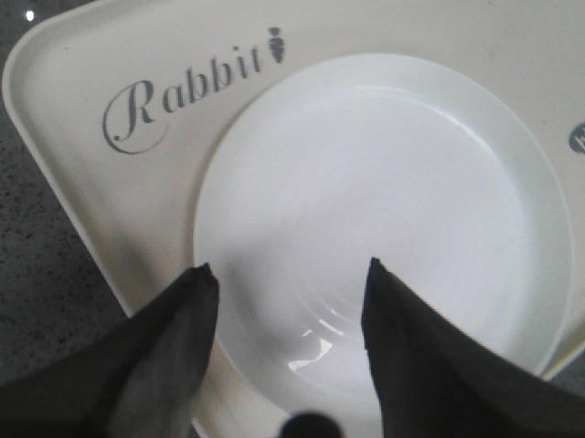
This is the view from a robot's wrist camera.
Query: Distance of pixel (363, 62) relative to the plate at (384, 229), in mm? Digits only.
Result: 87
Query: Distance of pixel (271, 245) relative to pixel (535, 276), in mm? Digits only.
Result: 137
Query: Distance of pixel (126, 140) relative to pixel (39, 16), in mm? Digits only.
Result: 71
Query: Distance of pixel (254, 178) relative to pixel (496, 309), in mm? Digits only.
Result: 139
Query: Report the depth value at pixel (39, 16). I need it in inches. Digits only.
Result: 8.3
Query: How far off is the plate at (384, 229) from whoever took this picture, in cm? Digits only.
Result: 22.5
